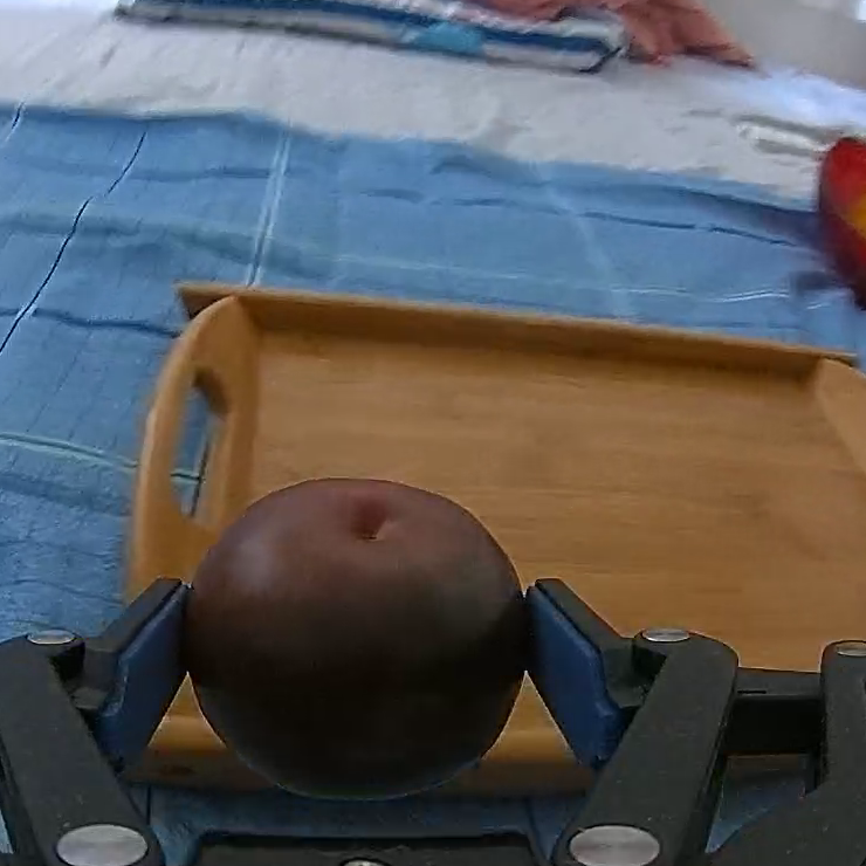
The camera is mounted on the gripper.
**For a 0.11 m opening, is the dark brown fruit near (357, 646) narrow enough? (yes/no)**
yes

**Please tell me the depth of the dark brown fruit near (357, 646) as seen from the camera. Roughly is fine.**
12 cm

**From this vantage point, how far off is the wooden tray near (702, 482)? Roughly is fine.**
37 cm

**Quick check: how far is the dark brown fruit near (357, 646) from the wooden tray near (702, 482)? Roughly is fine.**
29 cm

